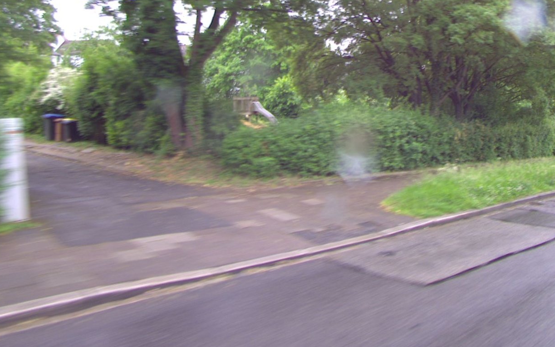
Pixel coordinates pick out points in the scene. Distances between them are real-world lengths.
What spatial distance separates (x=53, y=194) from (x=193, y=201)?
3.03 meters

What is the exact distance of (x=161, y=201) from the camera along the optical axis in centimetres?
853

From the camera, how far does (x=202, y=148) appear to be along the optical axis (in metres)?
13.1

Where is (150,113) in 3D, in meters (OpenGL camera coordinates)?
(-4.21, 1.94, -15.05)

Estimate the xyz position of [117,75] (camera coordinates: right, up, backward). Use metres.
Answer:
(-5.82, 3.45, -16.38)

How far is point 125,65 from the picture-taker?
50.4 feet

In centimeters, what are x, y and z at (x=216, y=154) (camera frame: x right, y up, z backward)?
(-178, 55, -1320)

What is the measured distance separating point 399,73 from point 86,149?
40.9 ft

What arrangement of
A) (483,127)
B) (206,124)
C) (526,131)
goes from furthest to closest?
1. (526,131)
2. (483,127)
3. (206,124)

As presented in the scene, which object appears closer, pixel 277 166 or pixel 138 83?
pixel 277 166

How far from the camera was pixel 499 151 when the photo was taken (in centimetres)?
2030

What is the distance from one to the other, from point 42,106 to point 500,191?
719 inches

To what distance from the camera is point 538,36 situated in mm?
15541

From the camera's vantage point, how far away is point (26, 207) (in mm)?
7925

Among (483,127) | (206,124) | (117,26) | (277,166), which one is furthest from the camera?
(483,127)

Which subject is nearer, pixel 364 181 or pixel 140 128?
pixel 364 181

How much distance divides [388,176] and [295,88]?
856cm

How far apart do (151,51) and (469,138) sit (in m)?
12.0

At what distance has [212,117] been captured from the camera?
1367 centimetres

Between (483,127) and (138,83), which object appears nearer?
(138,83)

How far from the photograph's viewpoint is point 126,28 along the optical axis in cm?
1250

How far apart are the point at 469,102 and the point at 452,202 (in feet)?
45.3

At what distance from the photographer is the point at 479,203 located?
29.1 ft
